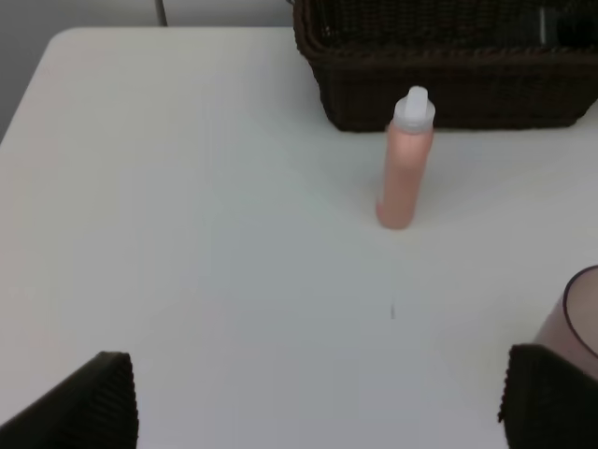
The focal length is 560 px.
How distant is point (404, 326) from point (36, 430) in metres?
0.338

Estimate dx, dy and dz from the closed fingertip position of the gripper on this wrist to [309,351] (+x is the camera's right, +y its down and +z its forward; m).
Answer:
(0.001, 0.055, 0.269)

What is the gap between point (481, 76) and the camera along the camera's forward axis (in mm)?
470

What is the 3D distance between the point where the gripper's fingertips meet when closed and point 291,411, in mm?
258

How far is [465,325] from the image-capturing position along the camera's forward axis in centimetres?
40.5

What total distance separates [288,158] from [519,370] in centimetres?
41.6

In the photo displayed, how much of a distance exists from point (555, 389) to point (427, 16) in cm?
56.4

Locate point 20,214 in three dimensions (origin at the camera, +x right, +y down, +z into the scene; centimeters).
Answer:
(-23.4, -1.1, 47.1)

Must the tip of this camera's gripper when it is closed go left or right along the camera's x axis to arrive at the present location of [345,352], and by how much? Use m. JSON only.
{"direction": "right", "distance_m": 0.025}

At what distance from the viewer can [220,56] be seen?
0.613 meters

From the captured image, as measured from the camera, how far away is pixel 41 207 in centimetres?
47.6

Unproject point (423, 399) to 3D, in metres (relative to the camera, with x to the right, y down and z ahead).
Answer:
(0.078, 0.112, 0.371)

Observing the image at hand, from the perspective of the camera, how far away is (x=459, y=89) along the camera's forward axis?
1.587ft

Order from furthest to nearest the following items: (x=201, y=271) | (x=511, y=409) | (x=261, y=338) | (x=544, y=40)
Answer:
(x=544, y=40)
(x=201, y=271)
(x=261, y=338)
(x=511, y=409)

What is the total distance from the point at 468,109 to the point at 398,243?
0.148m

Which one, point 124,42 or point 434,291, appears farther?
point 124,42

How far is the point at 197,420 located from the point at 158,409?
0.027 meters

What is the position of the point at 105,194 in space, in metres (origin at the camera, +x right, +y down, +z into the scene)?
(-0.170, -0.029, 0.486)

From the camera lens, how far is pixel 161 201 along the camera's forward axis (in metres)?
0.481

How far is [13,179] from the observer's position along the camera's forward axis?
49.6 cm

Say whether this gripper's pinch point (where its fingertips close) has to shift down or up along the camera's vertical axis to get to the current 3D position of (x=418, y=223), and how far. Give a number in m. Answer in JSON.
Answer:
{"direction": "up", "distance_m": 0.034}

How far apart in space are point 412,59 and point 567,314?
24.1cm

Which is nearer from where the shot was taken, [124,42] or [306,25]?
[306,25]

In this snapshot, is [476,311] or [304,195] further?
[304,195]

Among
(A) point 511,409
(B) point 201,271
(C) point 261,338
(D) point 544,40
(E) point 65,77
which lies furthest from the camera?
(E) point 65,77

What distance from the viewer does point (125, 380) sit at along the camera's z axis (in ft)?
0.379

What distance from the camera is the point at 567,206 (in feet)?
1.564
